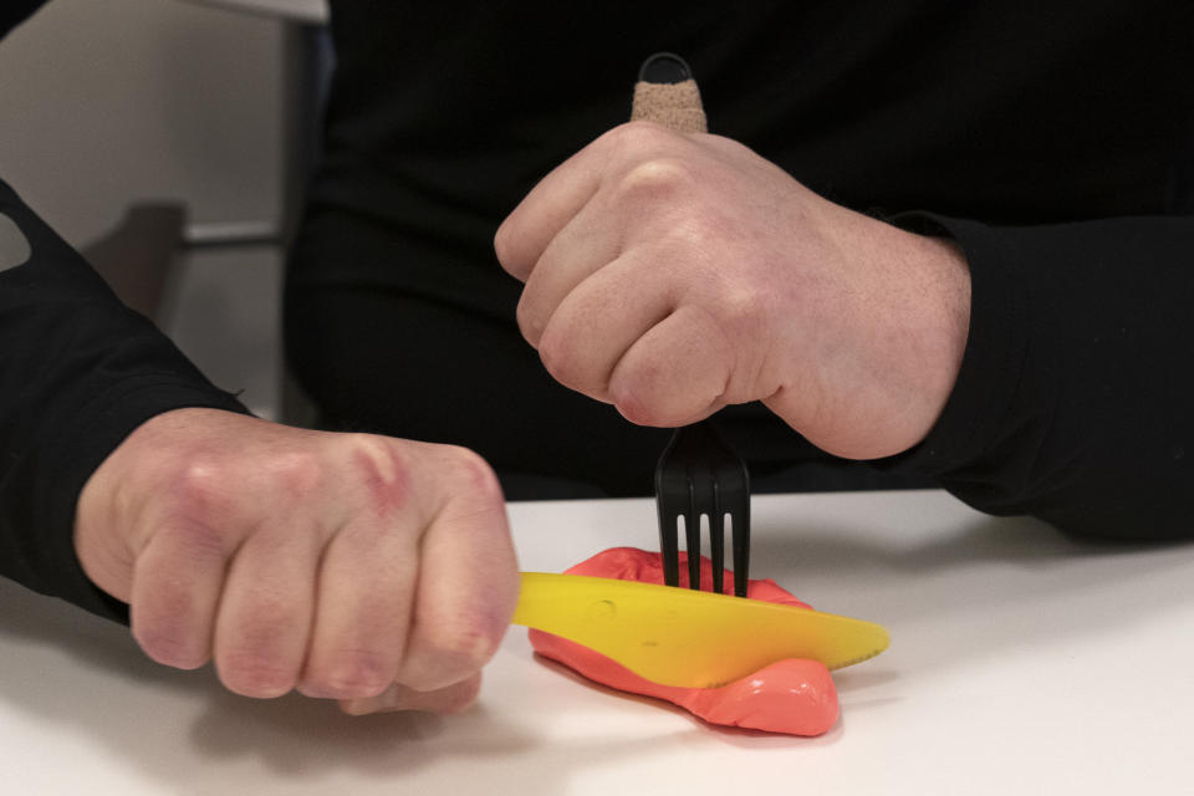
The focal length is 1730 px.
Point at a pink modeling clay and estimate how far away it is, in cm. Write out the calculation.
Location: (725, 704)
Edges: (569, 572), (835, 717)
Apparent span = sqrt((835 - 569)**2 + (717 - 572)**2) = 303 px
Actual span ~ 8.1 cm
Distance = focal length * actual span / apparent span = 1730 * 8.1 / 303 = 46.2 cm
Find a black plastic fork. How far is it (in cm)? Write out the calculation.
Location: (698, 444)
Edges: (664, 52), (713, 590)
Apparent span = sqrt((713 - 664)**2 + (590 - 52)**2) = 540 px
Actual span ~ 15.9 cm
Distance = focal length * actual span / apparent span = 1730 * 15.9 / 540 = 50.9 cm
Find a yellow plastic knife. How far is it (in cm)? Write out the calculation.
Location: (688, 628)
Edges: (516, 610), (882, 651)
Apparent span = sqrt((882 - 516)**2 + (651 - 610)**2) = 368 px
Actual span ~ 9.9 cm
Distance = focal length * actual span / apparent span = 1730 * 9.9 / 368 = 46.5 cm
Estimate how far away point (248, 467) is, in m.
0.419
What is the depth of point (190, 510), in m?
0.413
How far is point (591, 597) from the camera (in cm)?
45.6
